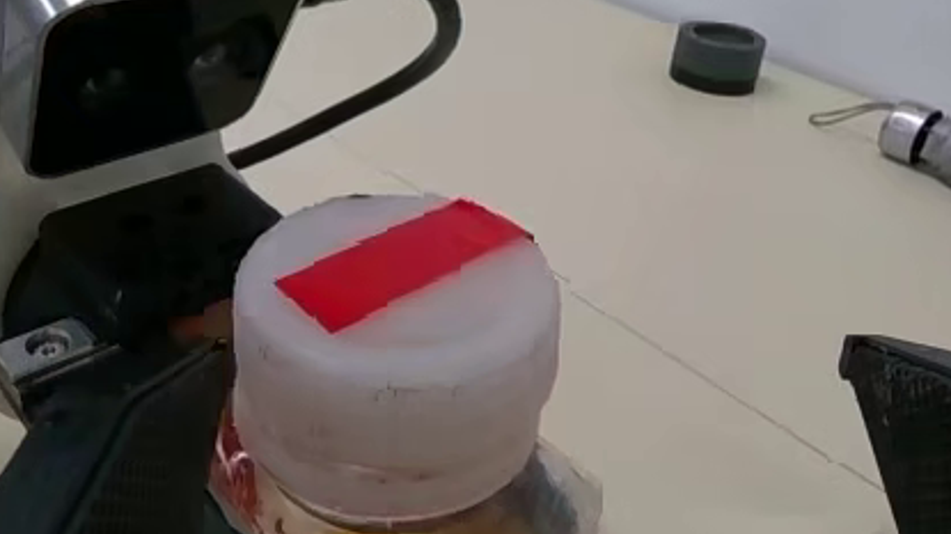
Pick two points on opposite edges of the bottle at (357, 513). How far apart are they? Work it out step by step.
Actual size: about 5.5 cm
Endpoints: (227, 511), (595, 518)
Apparent size = sqrt((595 - 227)^2 + (518 - 511)^2) = 368 px
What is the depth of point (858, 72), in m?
0.688
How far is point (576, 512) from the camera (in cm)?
13.4
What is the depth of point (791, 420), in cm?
35.3
